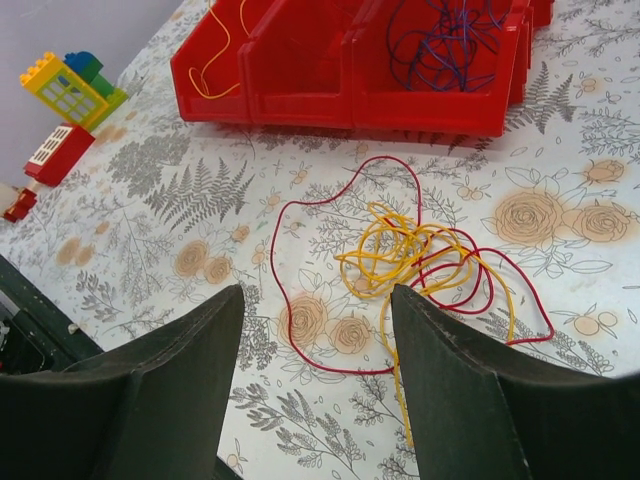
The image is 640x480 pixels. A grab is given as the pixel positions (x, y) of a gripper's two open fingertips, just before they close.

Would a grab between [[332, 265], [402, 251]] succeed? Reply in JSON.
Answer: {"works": false, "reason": "blocked"}

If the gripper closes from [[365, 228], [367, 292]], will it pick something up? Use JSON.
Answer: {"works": true}

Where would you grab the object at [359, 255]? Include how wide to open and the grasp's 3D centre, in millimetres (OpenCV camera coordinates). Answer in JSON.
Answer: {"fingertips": [[351, 284], [376, 235]], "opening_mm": 42, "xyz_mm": [32, 11, 288]}

